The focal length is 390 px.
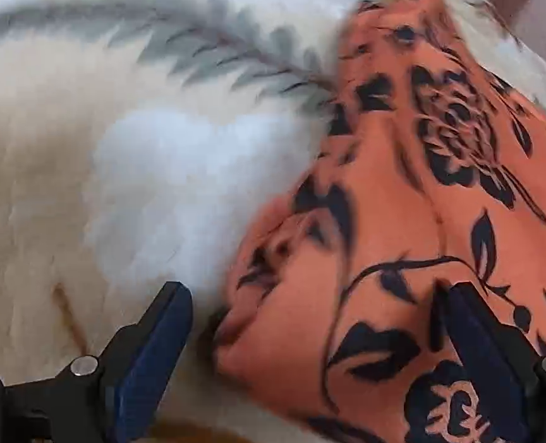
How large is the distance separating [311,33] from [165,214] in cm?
13.8

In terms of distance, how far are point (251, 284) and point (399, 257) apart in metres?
0.044

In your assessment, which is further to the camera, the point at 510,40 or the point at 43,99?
the point at 510,40

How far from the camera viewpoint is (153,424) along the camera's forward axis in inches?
3.94

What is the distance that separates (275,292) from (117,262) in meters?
0.053

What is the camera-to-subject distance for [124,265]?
0.117 meters

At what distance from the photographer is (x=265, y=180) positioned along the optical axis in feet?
0.494

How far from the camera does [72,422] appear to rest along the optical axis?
0.198 feet

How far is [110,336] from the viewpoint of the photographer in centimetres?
10.7

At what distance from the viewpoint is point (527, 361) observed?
6.9cm

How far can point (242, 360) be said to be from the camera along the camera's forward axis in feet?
0.326

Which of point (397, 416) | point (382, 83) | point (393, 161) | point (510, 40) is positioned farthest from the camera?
point (510, 40)

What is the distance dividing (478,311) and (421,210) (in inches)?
1.66

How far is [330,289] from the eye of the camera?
0.103 meters

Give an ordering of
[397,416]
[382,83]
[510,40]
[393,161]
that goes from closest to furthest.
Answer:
[397,416], [393,161], [382,83], [510,40]

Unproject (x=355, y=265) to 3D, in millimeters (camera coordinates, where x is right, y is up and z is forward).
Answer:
(23, -13, 106)

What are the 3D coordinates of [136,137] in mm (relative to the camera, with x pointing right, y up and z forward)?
(-52, 30, 137)

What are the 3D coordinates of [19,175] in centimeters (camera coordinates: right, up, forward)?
(-8.9, 1.3, 11.4)

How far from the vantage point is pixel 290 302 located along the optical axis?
101 mm

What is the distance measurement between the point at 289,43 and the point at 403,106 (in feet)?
0.265

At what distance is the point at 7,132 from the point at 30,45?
5.0cm

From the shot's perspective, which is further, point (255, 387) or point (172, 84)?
point (172, 84)

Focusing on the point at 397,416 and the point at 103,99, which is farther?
the point at 103,99
